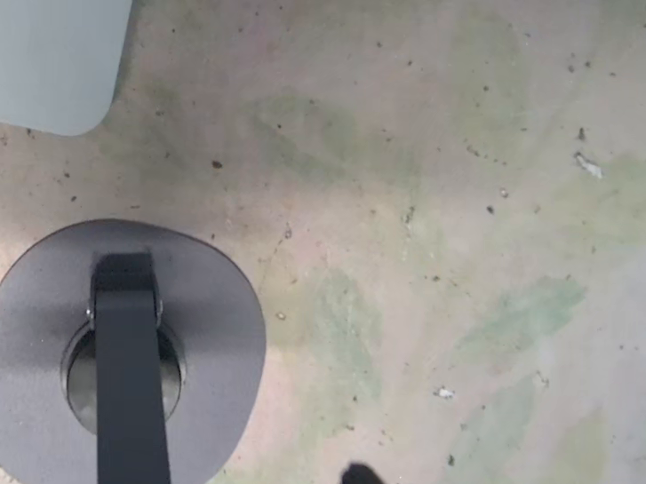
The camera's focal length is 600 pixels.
**Depth reading at the spot at pixel [67, 432] (centimetres)? No need to be exact. Return JSON.**
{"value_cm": 16}

**please estimate depth for the grey oval-footed metal stand located at [38, 393]
Report lengths in centimetres. No need to be exact. Return JSON.**
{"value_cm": 16}

**how far apart the grey oval-footed metal stand located at [38, 393] and the spot at pixel [443, 463]
Report lengths in centimetres. No need to be exact. Return JSON.**
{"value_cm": 13}

**Which has the lower depth value, the spot at pixel [504, 369] or the spot at pixel [222, 278]? Return JSON.**
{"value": "spot at pixel [222, 278]"}

